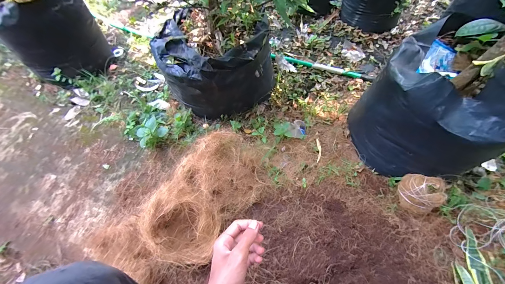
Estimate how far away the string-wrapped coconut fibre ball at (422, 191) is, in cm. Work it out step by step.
Opposite edges: (397, 194), (447, 194)
True span ~ 12.7 cm
Span in pixels = 447 - 397 = 50 px
Focal length ~ 220 px
Depth = focal length * true span / span in pixels = 220 * 12.7 / 50 = 55.9 cm
